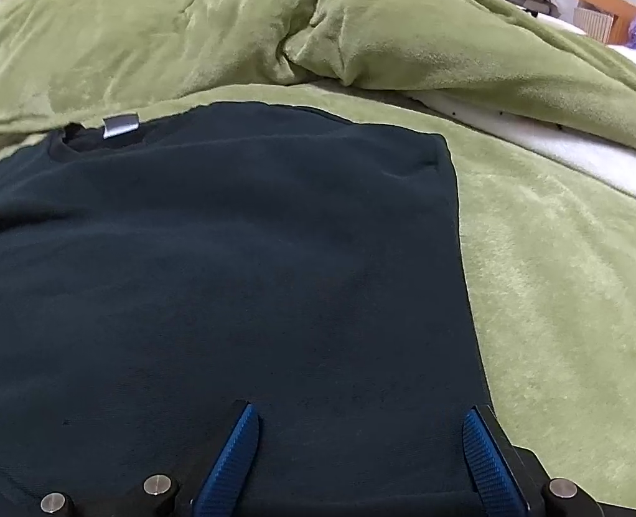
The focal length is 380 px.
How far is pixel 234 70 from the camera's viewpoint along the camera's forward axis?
1.213 feet

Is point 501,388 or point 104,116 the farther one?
point 104,116

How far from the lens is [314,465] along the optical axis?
0.10 metres

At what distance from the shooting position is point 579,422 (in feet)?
0.36

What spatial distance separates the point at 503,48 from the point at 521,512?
1.108ft

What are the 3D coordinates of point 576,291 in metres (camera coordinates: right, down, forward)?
(0.128, 0.013, 0.160)

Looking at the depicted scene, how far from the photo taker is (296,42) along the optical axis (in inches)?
14.61

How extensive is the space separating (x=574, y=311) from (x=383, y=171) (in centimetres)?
12.1

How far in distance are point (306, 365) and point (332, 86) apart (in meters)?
0.34

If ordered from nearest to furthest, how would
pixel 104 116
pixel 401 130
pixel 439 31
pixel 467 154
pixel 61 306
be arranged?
pixel 61 306 < pixel 401 130 < pixel 467 154 < pixel 439 31 < pixel 104 116

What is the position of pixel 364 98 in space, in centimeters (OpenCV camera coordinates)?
(4.1, -15.8, 35.3)

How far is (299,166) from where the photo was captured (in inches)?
7.87

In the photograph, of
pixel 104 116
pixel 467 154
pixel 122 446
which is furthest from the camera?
pixel 104 116

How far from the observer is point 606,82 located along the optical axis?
244 millimetres

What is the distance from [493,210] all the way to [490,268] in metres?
0.05

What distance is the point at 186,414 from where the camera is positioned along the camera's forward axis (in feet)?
0.37

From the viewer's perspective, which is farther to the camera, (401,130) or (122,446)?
(401,130)

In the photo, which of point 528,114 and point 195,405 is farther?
point 528,114

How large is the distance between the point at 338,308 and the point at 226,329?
43 millimetres

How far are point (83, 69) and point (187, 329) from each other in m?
0.44

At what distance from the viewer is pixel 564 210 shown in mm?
213

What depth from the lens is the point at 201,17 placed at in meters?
0.39

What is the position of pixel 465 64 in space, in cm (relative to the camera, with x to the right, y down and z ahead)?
(11.8, -17.0, 28.0)
